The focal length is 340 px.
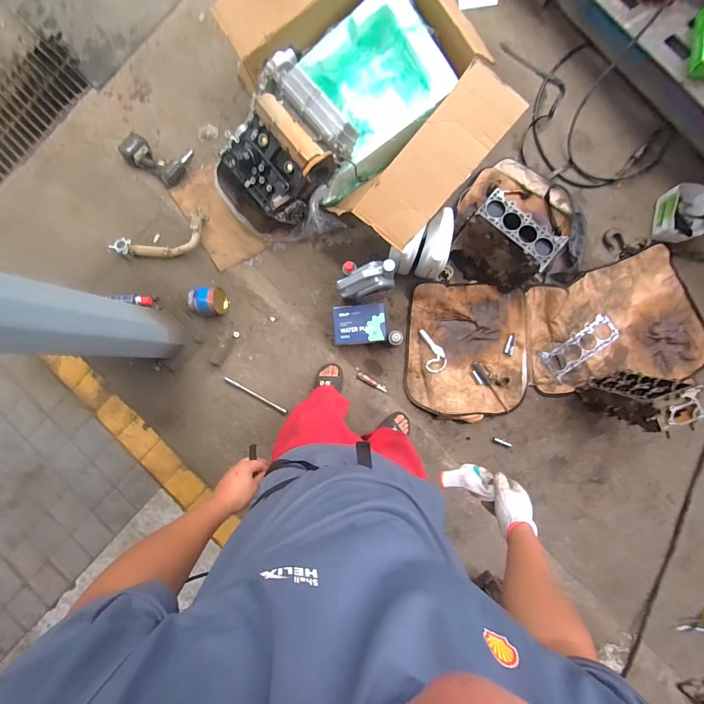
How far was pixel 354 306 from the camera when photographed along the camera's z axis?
4.675 feet

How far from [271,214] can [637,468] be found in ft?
6.00

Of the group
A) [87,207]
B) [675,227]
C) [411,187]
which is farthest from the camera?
[87,207]

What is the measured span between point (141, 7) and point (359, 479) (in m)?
2.28

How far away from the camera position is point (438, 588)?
307mm

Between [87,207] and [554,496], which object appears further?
[87,207]

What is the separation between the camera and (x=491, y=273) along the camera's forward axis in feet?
4.70

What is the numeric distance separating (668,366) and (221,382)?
188.6 centimetres

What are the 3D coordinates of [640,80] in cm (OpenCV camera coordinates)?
(122.1, -114.9, 143.6)

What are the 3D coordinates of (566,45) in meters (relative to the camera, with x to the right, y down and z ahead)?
(0.954, -1.363, 1.506)

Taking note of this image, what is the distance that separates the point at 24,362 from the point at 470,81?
2148 mm

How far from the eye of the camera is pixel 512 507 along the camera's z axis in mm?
647

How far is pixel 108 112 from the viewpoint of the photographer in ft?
5.12

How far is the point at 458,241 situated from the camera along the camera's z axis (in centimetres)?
141.8

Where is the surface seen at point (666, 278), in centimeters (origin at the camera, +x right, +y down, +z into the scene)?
(135.5, -31.8, 146.3)

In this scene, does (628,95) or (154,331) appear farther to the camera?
(628,95)

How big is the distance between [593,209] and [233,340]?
67.00 inches

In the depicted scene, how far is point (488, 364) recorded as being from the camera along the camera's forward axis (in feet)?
4.82

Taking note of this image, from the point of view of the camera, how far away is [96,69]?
1592 millimetres

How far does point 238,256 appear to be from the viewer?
1.53 metres

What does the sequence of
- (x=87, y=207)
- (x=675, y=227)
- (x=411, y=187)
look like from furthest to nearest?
1. (x=87, y=207)
2. (x=675, y=227)
3. (x=411, y=187)

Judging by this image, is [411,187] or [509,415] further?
[509,415]

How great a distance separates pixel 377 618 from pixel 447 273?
140.8 cm
